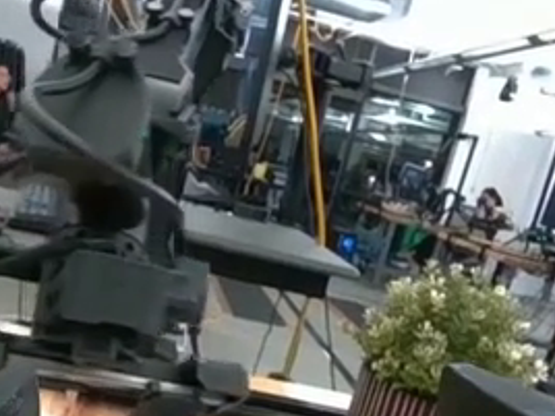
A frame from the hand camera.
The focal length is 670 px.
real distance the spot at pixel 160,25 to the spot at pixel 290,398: 0.490 metres.
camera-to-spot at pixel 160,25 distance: 0.487 metres.
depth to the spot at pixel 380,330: 0.638 metres.
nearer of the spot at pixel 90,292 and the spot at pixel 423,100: The spot at pixel 90,292.
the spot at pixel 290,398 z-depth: 0.803 metres.
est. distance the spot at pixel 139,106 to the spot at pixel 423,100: 5.406 metres.
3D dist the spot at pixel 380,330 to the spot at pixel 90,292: 0.393 metres.
